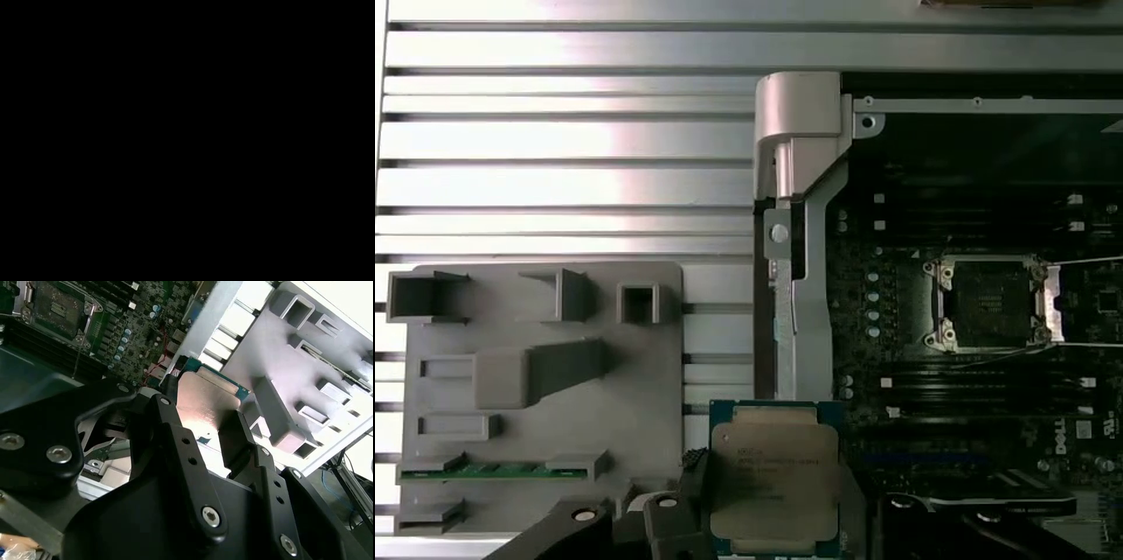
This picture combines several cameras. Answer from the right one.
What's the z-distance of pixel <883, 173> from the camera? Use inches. Around 13.1in
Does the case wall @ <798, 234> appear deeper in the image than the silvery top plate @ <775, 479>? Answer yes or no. Yes
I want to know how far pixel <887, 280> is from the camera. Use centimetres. Around 35.2cm
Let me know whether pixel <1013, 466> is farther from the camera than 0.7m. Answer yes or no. No
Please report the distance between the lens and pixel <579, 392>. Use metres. Around 0.361m
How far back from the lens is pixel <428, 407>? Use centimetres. Around 35.8cm
